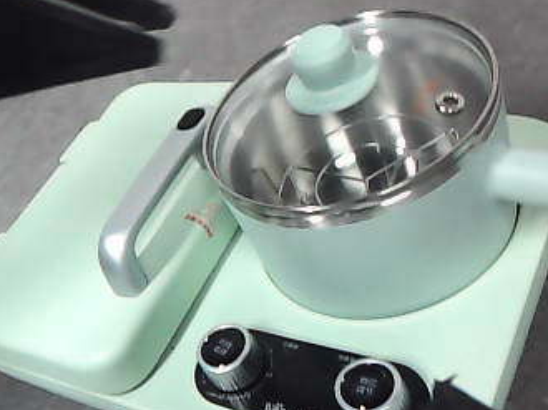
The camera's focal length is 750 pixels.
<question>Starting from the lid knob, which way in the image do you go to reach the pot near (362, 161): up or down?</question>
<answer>down</answer>
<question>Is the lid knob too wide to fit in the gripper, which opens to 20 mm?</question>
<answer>Yes</answer>
